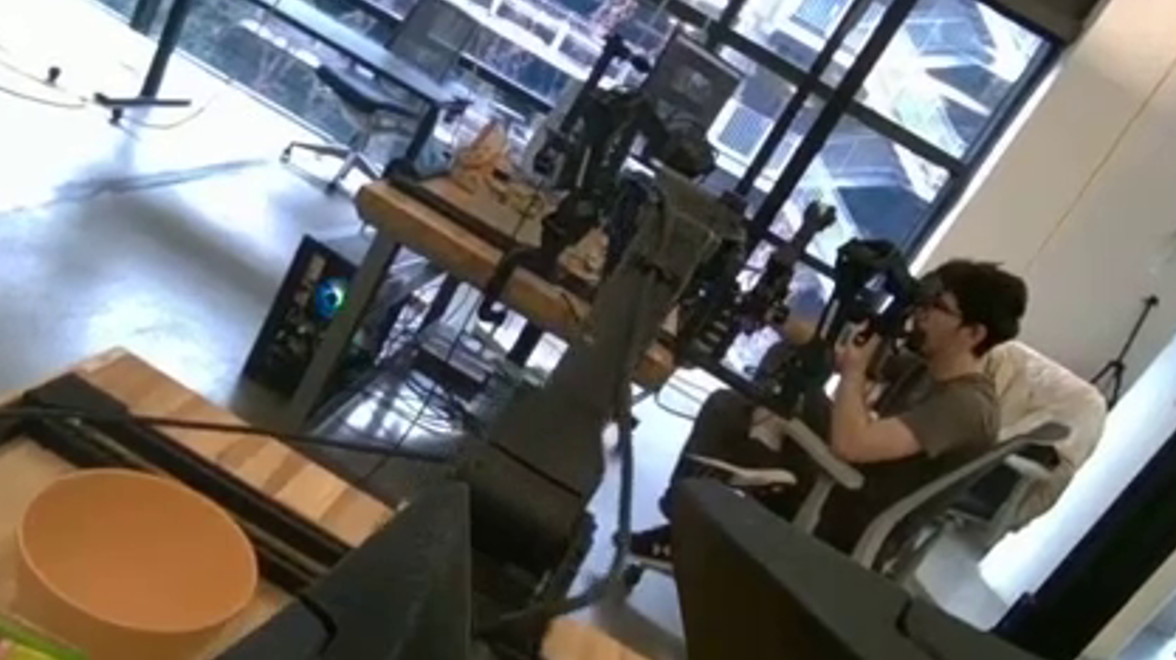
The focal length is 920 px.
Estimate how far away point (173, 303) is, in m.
2.92
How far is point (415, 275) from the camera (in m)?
2.79
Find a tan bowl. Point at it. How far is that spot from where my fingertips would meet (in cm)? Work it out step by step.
Where the fingertips would meet: pixel (587, 524), depth ≈ 11.0 cm
Tan bowl: pixel (136, 554), depth ≈ 61.7 cm
Forward = object depth - fingertip depth = 61.7 - 11.0 = 50.7 cm
Right of the fingertips ≈ -25.8 cm
Down from the fingertips ≈ 11.0 cm
Distance = √(forward² + right² + down²) = √(50.7² + (-25.8)² + 11.0²) = 57.9 cm
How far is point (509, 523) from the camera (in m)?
0.46
